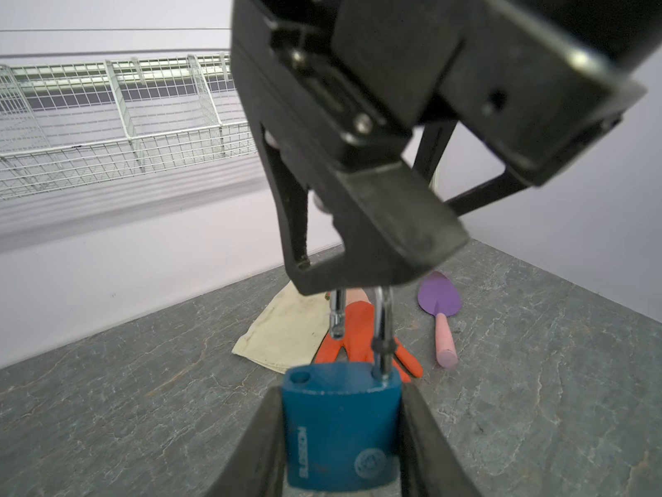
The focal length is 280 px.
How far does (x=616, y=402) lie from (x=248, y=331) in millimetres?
500

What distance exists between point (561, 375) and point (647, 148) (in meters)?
0.353

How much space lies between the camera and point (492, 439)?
1.007 ft

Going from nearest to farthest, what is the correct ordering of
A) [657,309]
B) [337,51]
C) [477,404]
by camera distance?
[337,51] → [477,404] → [657,309]

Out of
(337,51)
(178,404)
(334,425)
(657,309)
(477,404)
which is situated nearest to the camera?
(337,51)

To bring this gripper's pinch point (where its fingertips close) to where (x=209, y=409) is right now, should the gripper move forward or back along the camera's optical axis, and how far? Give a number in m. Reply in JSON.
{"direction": "forward", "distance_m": 0.279}

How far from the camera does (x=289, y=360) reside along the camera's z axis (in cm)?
41.8

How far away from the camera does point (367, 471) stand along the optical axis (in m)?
0.080

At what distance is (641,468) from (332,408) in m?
0.398

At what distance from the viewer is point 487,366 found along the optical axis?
1.254 feet

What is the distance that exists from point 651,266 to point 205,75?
784 mm

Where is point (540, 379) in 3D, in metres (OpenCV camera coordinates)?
(0.272, 0.159, 0.358)

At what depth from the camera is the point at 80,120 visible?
427 mm

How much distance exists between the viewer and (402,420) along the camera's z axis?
83 mm

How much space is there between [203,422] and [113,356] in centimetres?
22.9

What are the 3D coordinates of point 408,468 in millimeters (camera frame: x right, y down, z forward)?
(21, 57, 77)

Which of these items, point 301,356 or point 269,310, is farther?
point 269,310

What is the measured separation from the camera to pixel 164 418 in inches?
14.52

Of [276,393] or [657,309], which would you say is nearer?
[276,393]

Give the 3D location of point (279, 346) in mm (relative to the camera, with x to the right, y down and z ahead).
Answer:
(-79, 144, 442)

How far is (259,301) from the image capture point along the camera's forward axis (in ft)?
1.808

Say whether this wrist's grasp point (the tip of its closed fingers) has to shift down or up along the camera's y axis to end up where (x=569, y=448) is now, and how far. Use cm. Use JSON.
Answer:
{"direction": "down", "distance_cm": 14.8}

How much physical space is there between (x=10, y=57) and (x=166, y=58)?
0.589 feet

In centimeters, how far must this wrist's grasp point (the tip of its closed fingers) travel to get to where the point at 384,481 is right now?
2.4

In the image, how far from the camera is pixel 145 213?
528 mm

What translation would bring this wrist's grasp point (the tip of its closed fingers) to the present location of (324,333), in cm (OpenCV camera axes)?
(-1.1, 7.9, 36.1)
